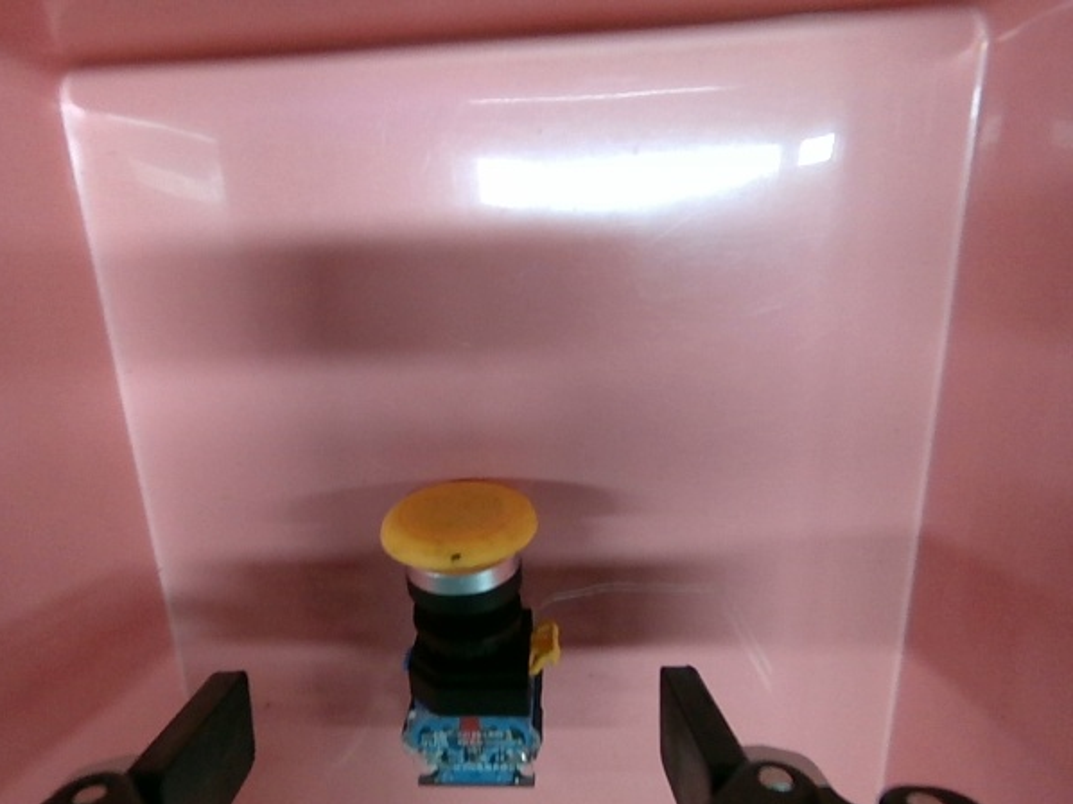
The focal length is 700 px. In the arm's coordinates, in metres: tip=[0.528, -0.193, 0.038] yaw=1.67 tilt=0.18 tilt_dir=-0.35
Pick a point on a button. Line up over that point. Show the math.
Button: pixel (465, 629)
Spot straight below the gripper: (463, 659)
Offset right in the image ~ 0.001 m
Offset up in the image ~ 0.009 m
Image right, in the arm's axes = (cos(yaw), sin(yaw)) = (cos(1.67), sin(1.67)) = (-0.099, 0.995)
Image up, in the arm's axes = (-sin(yaw), cos(yaw)) = (-0.995, -0.099)
Move = offset right * image right + offset up * image up = 0.001 * (-0.099, 0.995) + 0.009 * (-0.995, -0.099) = (-0.009, 0.000) m
New position = tip + move = (0.528, -0.193) + (-0.009, 0.000) = (0.519, -0.193) m
Length of the move = sqrt((-0.009)**2 + 0.000**2) = 0.009 m
Already lined up (within 0.02 m)? 0.009 < 0.02, so yes
